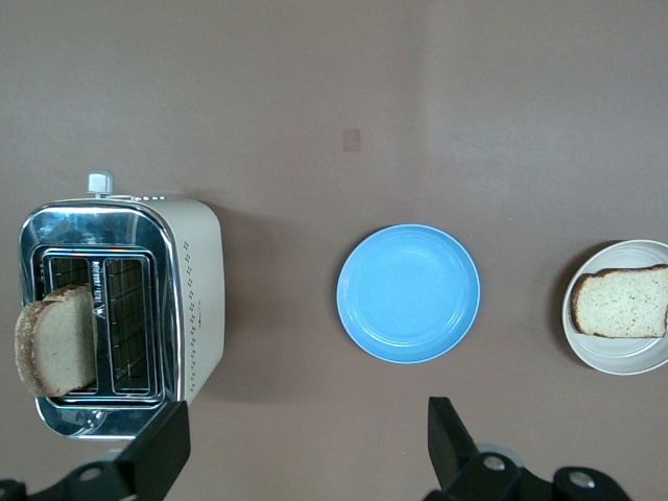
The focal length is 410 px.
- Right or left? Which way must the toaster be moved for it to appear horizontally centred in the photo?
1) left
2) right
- 2) right
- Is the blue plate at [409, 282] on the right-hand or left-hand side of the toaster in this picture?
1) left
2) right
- 2) right
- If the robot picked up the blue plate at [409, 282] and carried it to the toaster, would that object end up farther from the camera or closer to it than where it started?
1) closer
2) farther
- 1) closer
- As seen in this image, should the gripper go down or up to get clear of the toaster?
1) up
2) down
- 2) down
